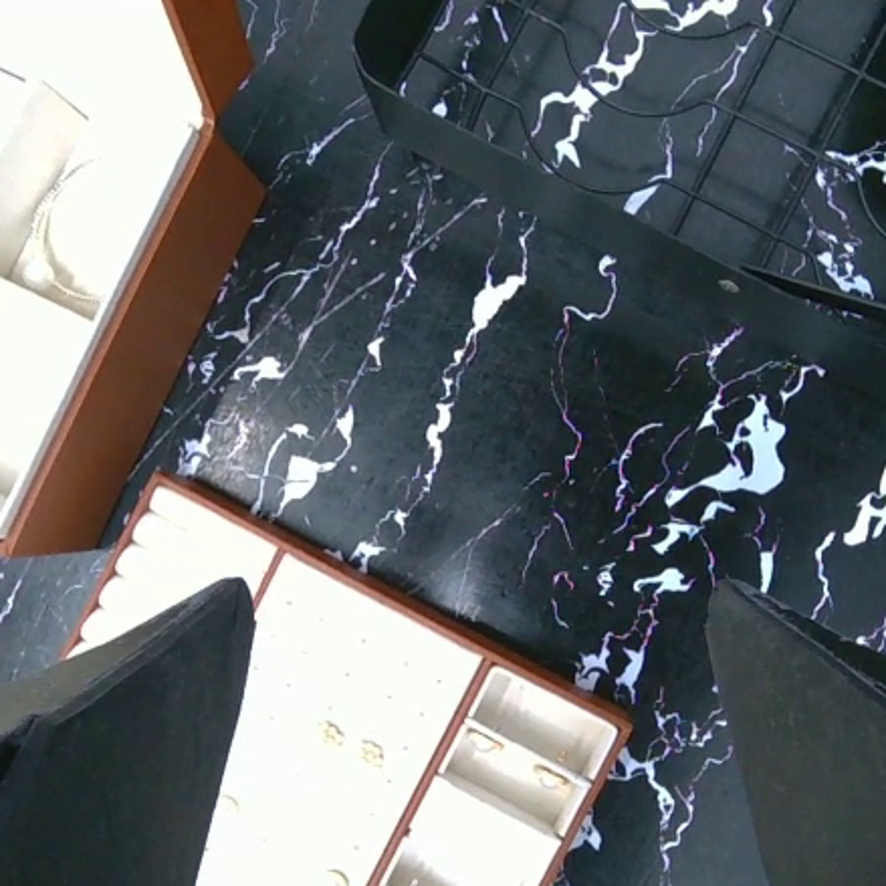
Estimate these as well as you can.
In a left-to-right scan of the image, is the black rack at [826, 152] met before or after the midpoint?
after
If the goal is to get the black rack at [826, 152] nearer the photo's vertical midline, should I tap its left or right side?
right
